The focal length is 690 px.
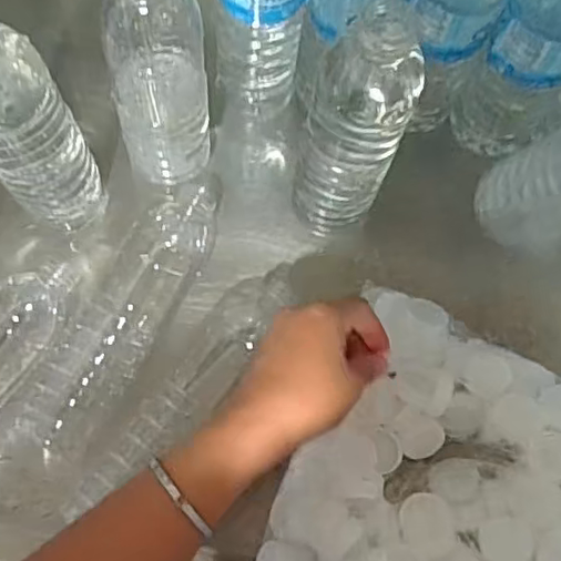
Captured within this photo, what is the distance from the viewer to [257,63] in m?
0.539

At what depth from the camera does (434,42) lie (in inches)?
17.66

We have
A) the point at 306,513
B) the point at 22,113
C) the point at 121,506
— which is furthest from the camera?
the point at 306,513

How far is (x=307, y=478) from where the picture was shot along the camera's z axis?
435 millimetres

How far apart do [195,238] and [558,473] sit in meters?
0.291

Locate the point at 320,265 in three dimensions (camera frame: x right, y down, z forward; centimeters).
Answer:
(3.0, -1.1, 51.9)

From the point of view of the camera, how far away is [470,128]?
54.2 centimetres

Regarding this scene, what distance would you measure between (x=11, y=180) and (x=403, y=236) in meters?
0.292

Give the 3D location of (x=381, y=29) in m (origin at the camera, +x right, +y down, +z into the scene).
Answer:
(0.065, -0.162, 0.455)

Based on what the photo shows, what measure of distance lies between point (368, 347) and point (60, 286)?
0.718 feet

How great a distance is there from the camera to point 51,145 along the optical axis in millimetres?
427

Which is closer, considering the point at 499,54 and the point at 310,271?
the point at 499,54

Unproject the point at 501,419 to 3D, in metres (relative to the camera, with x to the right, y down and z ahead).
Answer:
(0.146, 0.092, 0.457)

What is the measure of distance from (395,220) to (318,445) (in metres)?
0.199

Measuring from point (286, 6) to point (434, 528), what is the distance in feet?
1.146

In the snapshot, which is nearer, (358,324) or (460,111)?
(358,324)

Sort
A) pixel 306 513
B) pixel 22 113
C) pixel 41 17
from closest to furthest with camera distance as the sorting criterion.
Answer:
pixel 22 113 → pixel 306 513 → pixel 41 17

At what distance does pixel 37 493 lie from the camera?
17.93 inches

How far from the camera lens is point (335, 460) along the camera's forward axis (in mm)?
433

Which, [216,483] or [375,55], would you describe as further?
[375,55]

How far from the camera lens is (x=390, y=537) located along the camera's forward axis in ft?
1.400

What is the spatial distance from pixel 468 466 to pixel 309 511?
0.111 meters

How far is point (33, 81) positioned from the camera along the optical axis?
0.376 meters
